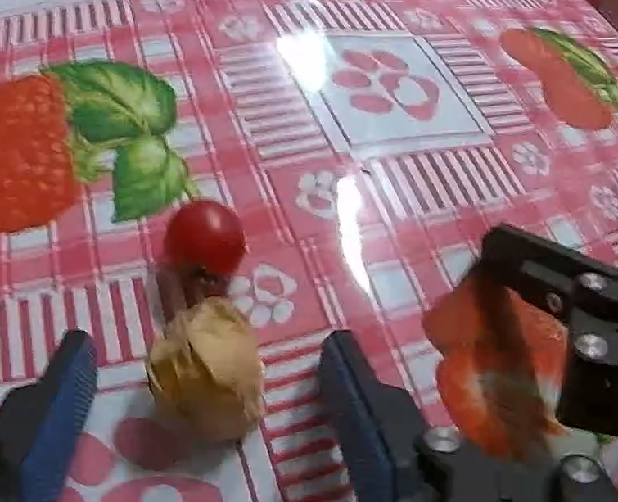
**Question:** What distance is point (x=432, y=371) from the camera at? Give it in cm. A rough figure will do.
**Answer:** Around 13 cm

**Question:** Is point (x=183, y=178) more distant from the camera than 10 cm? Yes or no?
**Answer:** Yes

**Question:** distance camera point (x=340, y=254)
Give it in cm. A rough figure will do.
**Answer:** Around 15 cm

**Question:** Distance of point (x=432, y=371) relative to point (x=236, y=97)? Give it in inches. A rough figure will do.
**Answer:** Around 4 in

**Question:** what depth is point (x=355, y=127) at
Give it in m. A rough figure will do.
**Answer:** Around 0.18 m

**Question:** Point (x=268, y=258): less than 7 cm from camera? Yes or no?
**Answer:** No

